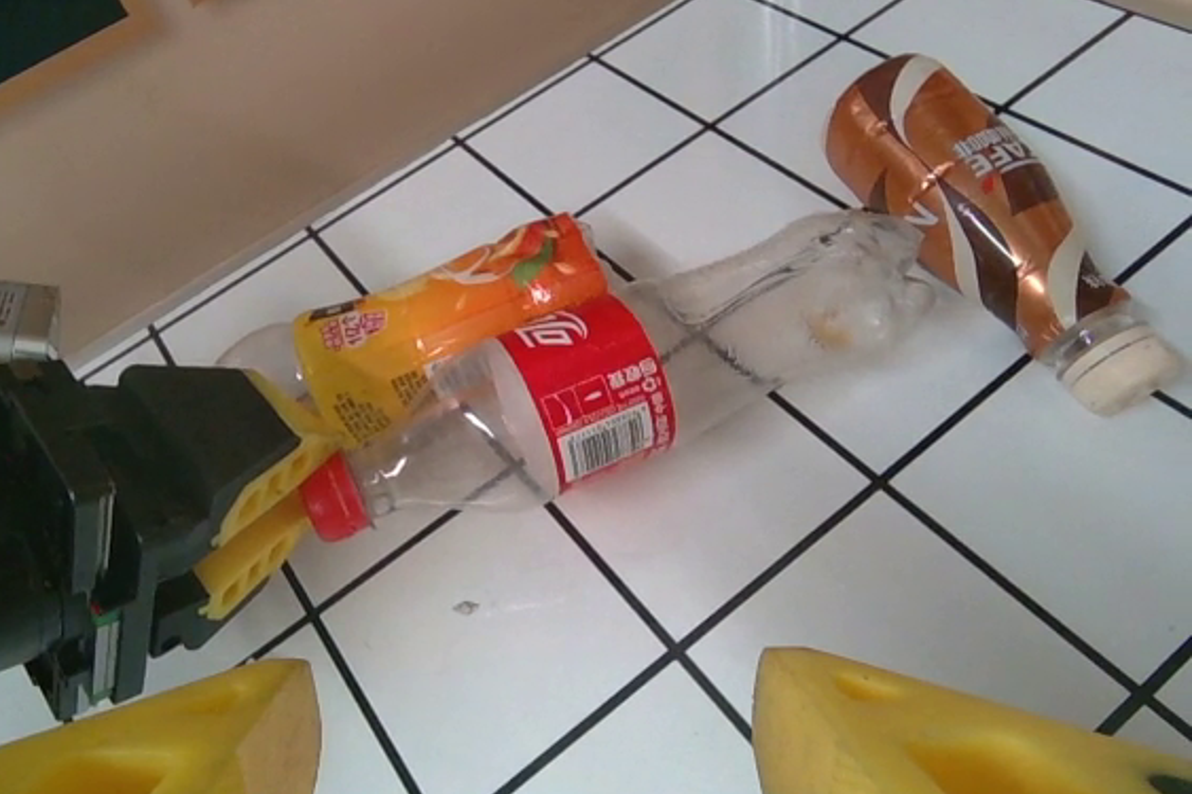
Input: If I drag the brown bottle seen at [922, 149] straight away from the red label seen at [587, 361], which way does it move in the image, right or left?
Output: right
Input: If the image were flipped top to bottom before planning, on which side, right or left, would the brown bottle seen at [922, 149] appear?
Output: right
